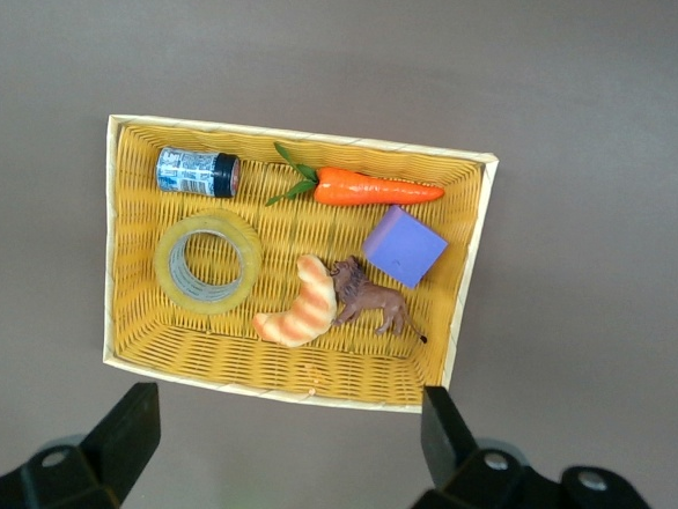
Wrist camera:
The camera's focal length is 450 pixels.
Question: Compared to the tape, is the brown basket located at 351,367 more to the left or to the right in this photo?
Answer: Right.

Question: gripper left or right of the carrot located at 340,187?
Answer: Left.

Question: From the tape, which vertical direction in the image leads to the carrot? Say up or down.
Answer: Up.

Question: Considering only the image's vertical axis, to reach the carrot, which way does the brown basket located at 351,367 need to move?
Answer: Up.

